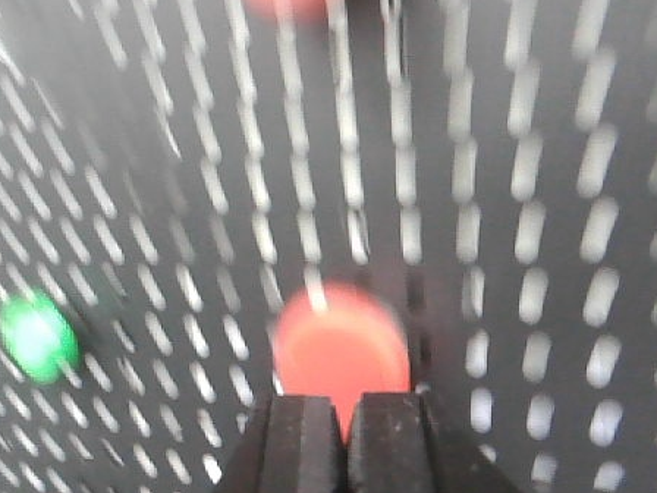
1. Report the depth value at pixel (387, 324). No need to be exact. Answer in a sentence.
The camera is separated from pixel (387, 324) by 8 in.
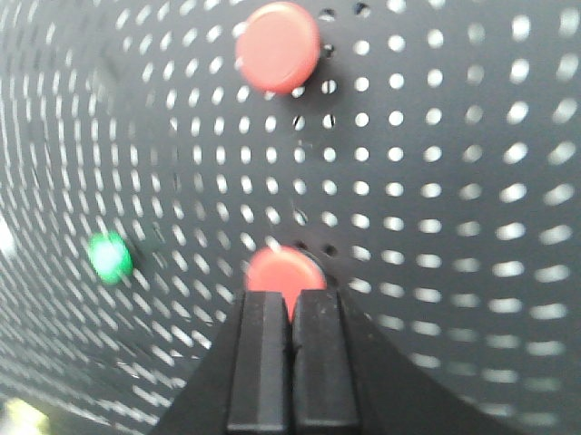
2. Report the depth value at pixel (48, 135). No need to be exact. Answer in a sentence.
The camera is separated from pixel (48, 135) by 12 in.
